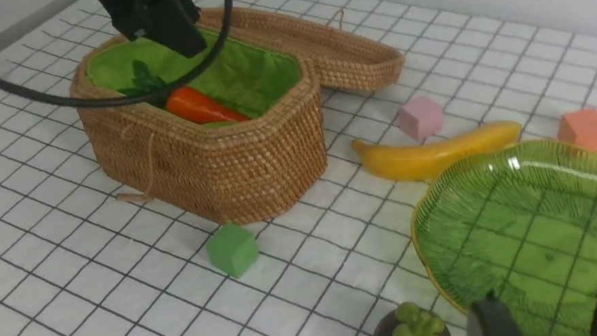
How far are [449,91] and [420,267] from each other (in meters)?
0.290

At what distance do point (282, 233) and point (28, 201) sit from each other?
0.310 metres

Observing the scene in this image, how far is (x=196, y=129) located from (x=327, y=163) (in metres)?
0.181

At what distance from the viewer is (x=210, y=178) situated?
602mm

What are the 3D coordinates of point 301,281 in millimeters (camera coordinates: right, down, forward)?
(3, 108, 587)

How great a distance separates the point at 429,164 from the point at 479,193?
60 millimetres

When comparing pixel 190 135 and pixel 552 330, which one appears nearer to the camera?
pixel 552 330

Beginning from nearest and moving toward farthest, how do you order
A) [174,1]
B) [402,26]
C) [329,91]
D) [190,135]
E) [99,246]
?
[174,1] → [190,135] → [99,246] → [329,91] → [402,26]

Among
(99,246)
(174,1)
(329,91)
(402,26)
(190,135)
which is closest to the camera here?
(174,1)

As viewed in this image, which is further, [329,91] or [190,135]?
[329,91]

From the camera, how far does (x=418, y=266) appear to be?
22.95 inches

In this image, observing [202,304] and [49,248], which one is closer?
[202,304]

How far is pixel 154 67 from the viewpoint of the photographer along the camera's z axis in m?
0.751

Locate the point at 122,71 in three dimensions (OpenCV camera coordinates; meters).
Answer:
(-0.203, -0.111, 0.726)

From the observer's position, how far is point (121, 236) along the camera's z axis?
2.175 ft

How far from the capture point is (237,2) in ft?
3.345

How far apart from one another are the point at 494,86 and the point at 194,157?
40.7cm

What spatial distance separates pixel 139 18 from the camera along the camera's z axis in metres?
0.443

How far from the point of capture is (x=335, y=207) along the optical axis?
2.152 feet

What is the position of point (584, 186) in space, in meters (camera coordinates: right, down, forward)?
(0.284, 0.018, 0.613)

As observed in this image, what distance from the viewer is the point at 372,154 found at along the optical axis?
0.674 meters

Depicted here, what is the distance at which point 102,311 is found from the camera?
1.940ft

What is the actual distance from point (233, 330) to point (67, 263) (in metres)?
0.208
